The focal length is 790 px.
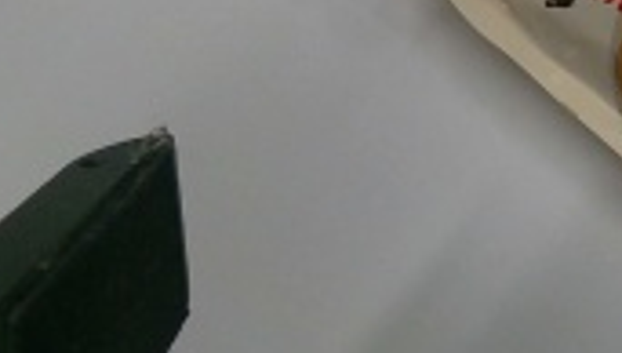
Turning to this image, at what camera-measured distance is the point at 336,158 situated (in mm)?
162

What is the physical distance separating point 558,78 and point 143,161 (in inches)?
3.39

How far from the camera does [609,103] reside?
0.14 m

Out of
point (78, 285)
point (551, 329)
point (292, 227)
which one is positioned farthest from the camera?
point (292, 227)

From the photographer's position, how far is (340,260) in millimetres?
153

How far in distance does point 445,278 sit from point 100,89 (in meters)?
0.09

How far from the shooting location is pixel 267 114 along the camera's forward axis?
0.564 ft

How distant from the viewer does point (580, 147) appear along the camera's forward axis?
0.15m

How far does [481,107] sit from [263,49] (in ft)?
0.17

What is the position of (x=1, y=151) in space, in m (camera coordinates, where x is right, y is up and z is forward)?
(-0.068, 0.006, 0.188)

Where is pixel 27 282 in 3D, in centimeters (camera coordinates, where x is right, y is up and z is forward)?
(-2.3, -0.9, 7.1)

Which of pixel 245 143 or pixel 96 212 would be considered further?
pixel 245 143

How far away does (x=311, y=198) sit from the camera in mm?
160

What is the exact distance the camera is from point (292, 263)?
155mm

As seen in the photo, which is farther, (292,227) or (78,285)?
(292,227)

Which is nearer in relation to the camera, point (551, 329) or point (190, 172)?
point (551, 329)

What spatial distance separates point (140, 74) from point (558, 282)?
0.10 m

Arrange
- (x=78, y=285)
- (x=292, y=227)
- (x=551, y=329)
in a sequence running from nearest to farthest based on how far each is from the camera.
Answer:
(x=78, y=285) → (x=551, y=329) → (x=292, y=227)

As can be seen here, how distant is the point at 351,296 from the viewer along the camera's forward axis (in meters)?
0.15

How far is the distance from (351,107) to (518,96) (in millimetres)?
35

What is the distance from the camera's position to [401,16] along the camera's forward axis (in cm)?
17.3

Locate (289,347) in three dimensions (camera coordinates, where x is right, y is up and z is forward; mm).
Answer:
(-3, -31, 148)
